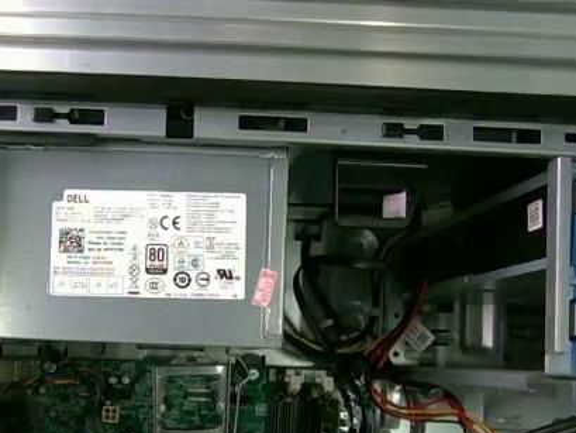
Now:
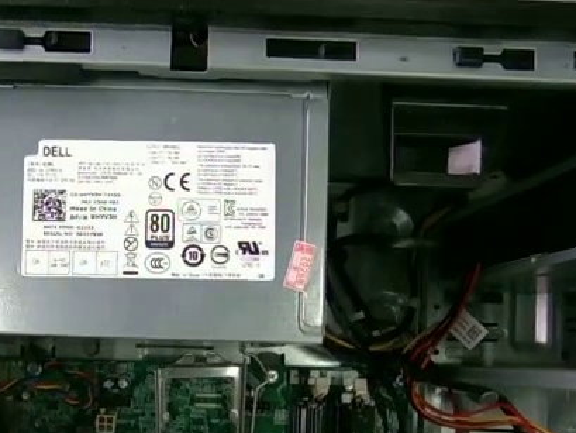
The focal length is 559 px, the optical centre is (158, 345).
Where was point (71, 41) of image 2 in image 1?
[89, 116]
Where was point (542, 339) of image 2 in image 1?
[488, 343]
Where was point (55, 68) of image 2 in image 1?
[77, 136]
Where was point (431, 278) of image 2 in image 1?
[393, 290]
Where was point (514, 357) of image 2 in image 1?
[463, 359]
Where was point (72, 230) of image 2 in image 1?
[89, 260]
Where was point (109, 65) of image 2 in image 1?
[118, 134]
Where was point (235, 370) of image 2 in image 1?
[222, 368]
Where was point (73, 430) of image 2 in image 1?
[83, 420]
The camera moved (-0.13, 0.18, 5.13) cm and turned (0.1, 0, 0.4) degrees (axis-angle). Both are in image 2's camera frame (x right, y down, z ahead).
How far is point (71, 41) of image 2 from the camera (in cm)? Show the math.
Match in image 1: (89, 116)
Lens distortion: small
Corrected for the turn = (89, 116) rotated by (-0.1, 0, -0.4) degrees = (87, 118)
Shift in y = 118 - 41 = 77 px
Pixels from centre = 118 - 345 = -227 px
Depth = (focal length * move down - pixels from centre * move ahead) / shift = (559 * 0.18 - (-227) * 5.13) / 77 = (100.62 - (-1164.51)) / 77 = 1265.13 / 77 = 16.4 cm
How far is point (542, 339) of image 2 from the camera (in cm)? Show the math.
Match in image 1: (488, 343)
Lens distortion: too large to triangulate
Depth by eye ~ 31.9 cm
